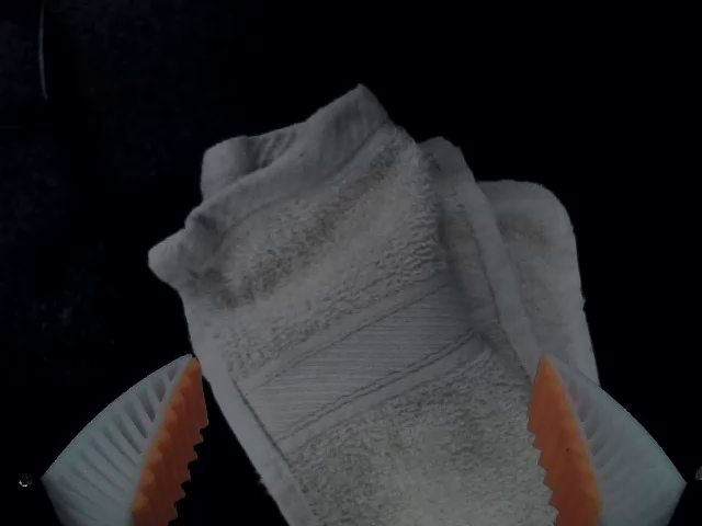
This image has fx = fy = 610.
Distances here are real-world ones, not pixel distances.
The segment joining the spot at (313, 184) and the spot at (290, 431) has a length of 7.7 cm.
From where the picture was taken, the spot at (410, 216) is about 18.3 cm away.
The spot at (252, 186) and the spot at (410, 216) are 4.9 cm apart.
